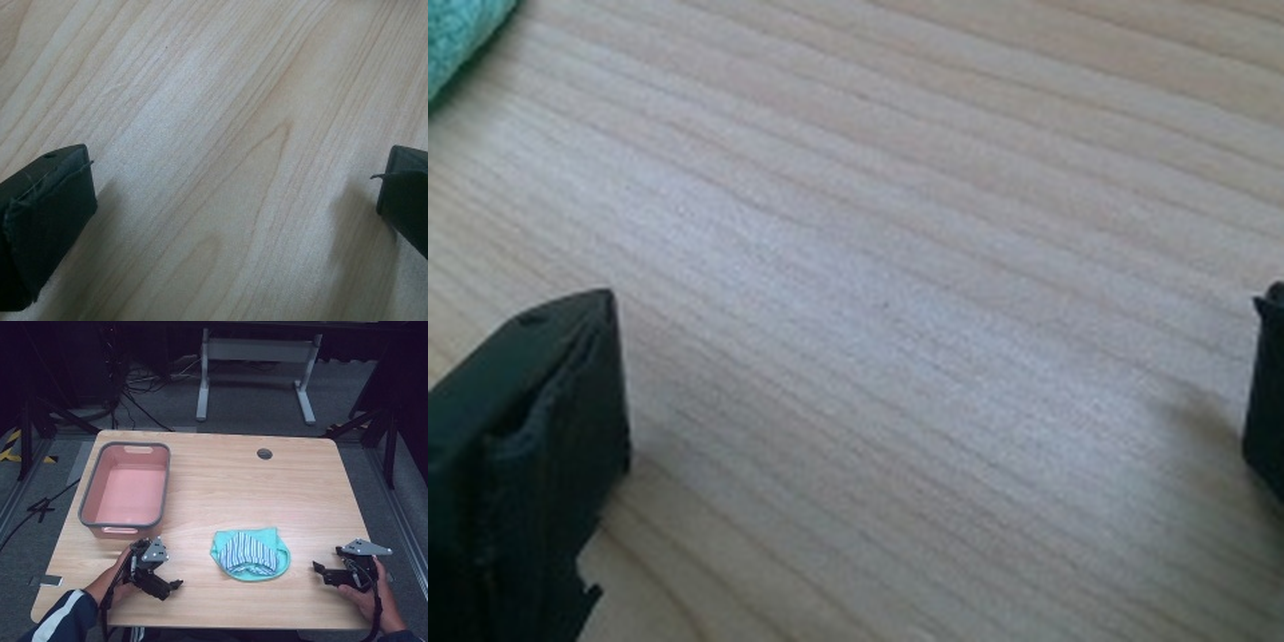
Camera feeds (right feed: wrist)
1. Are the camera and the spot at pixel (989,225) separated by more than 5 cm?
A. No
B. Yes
B
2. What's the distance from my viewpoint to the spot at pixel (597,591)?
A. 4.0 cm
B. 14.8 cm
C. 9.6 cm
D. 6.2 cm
C
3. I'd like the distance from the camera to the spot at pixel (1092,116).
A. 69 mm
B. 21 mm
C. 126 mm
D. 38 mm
C
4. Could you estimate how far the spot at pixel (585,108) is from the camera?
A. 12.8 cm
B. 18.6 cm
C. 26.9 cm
A
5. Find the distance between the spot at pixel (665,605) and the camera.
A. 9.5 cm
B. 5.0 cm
A
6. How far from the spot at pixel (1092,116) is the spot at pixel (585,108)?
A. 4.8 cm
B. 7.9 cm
B
